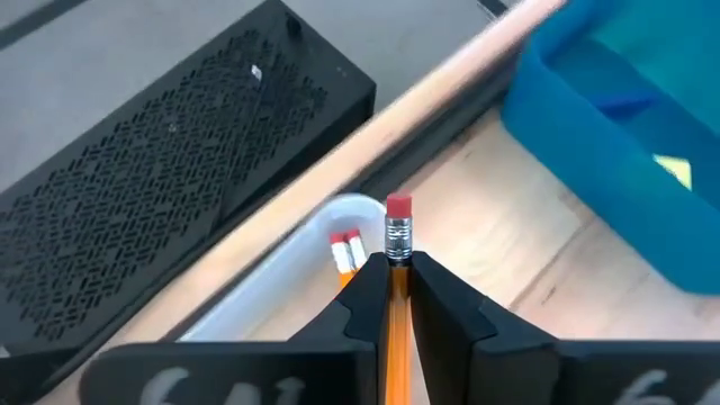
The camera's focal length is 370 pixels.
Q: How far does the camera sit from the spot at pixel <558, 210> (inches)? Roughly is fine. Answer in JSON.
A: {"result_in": 9}
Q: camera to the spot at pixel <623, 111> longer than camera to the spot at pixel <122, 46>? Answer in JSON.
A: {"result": false}
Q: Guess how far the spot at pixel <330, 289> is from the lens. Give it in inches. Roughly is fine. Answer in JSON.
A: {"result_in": 8}
